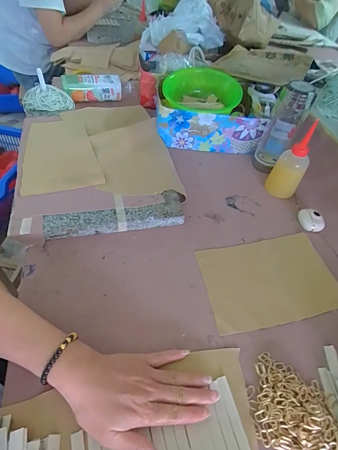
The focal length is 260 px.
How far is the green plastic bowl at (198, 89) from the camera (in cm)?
66.3
